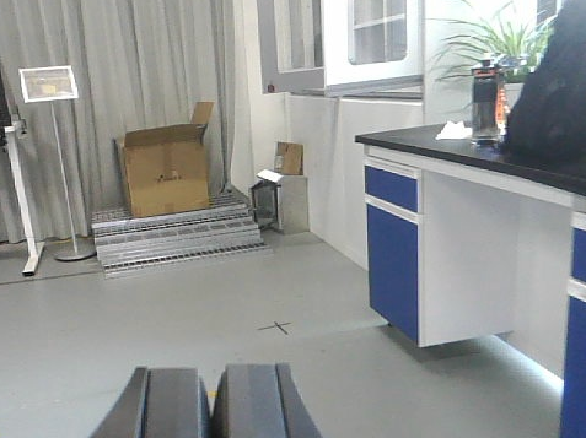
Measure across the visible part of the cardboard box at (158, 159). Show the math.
Physical span ≈ 50.0 cm
Endpoints: (123, 159), (205, 159)
Span in the image = 205 - 123 = 82 px
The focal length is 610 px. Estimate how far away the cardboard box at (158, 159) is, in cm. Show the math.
Depth = focal length × physical span / span in the image = 610 × 50.0 / 82 = 372.0 cm
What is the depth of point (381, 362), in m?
2.139
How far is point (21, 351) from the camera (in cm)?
251.1
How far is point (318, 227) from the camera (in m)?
3.753
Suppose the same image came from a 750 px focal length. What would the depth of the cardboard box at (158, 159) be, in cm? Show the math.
Depth = focal length × physical span / span in the image = 750 × 50.0 / 82 = 457.3 cm
